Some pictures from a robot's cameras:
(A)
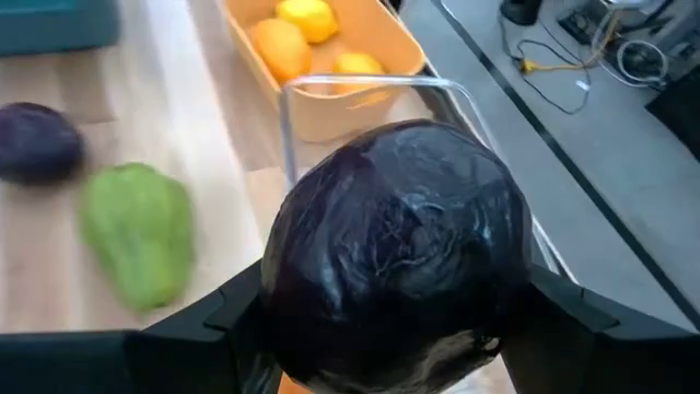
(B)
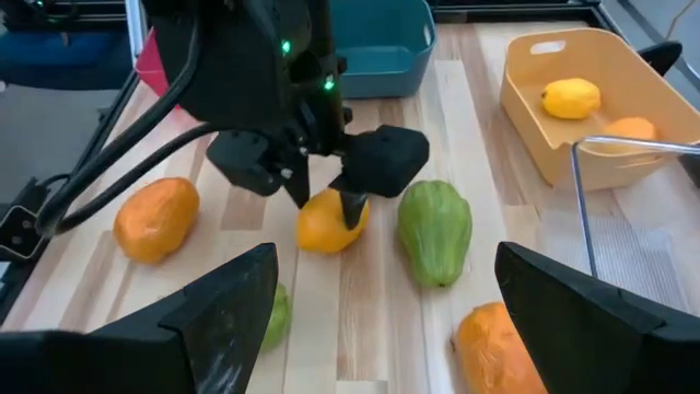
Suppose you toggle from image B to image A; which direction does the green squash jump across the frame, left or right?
Left

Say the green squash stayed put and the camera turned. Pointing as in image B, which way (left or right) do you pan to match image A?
Right

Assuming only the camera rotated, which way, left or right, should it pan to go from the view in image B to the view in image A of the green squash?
Right

